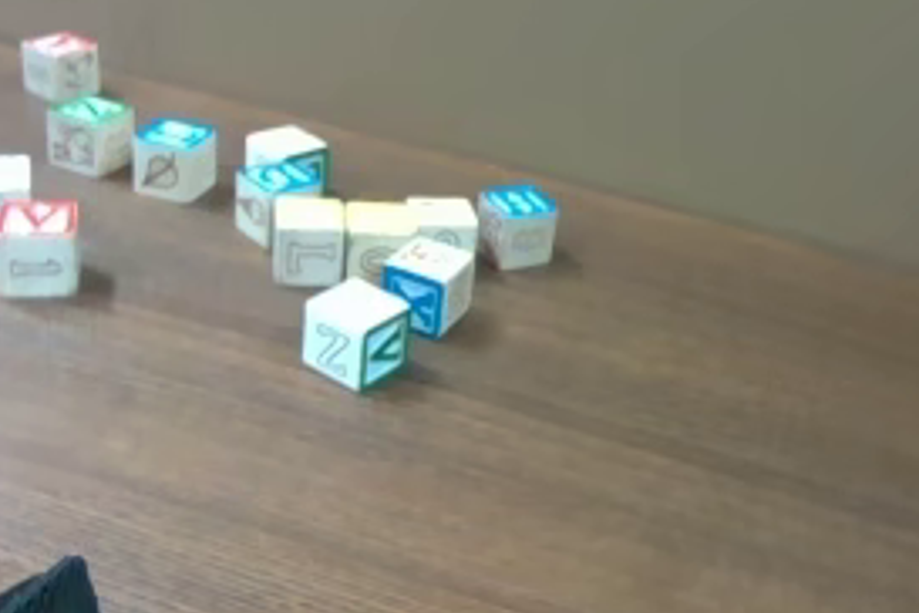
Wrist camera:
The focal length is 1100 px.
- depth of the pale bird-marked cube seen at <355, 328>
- about 42.1 centimeters
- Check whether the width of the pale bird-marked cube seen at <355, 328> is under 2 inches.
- yes
